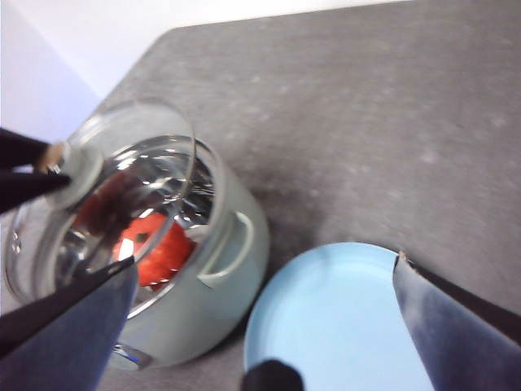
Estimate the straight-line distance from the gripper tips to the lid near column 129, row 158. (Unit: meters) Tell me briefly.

0.374 m away.

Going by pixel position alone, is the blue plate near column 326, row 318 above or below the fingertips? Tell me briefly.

In the picture, the blue plate near column 326, row 318 is below the fingertips.

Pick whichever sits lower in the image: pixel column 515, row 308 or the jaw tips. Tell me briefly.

Pixel column 515, row 308 is lower in the image.

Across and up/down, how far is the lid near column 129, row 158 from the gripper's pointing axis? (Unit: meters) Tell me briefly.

Shift 0.171 m left and 0.051 m down.

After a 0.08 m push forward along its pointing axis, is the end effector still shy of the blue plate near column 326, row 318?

yes

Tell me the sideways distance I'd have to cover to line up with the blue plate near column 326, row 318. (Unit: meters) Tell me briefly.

It's 0.062 m right.

